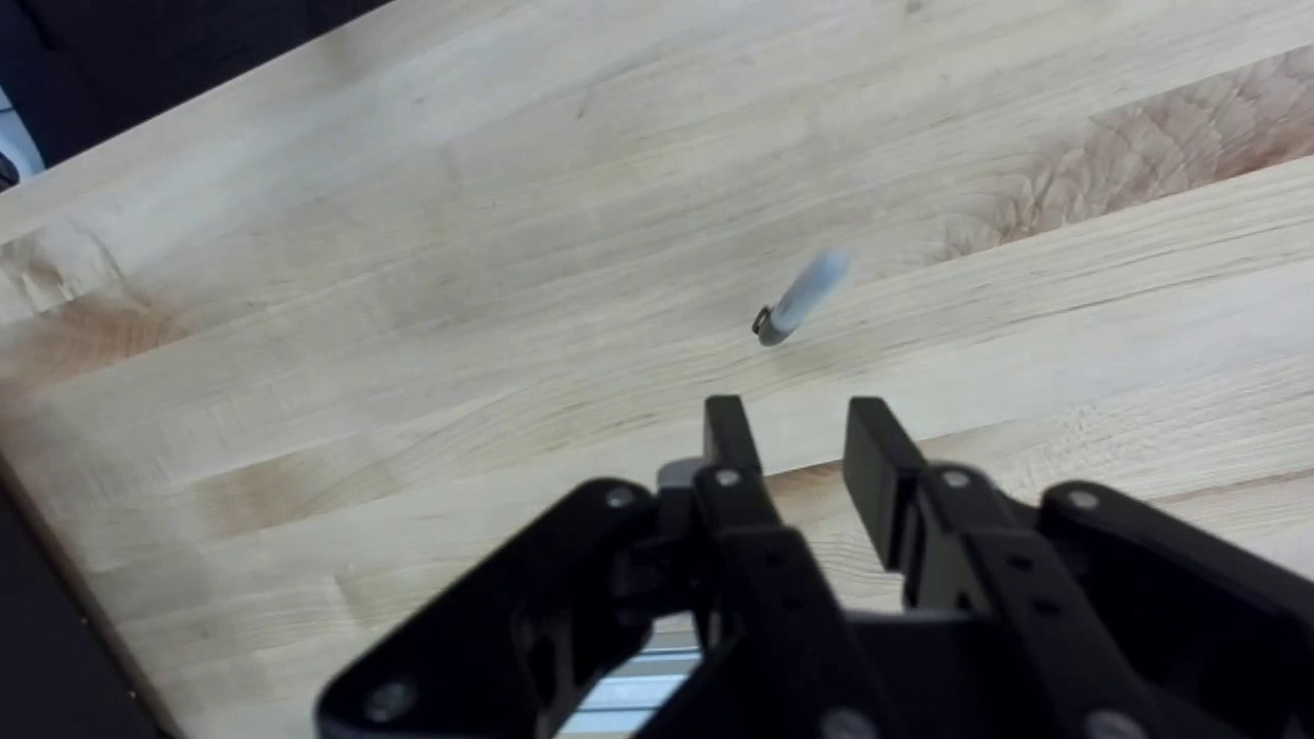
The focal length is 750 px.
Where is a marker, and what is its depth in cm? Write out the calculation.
Position in the image: (807, 296)
Edge pixels: (757, 339), (846, 254)
Size in pixels = sqrt((846 - 757)^2 + (339 - 254)^2) = 123 px
Real size ≈ 5.8 cm
Depth = focal length * real size / size in pixels = 750 * 5.8 / 123 = 35.4 cm
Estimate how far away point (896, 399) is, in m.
0.371
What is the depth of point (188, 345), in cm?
44.3
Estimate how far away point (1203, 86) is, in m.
0.301
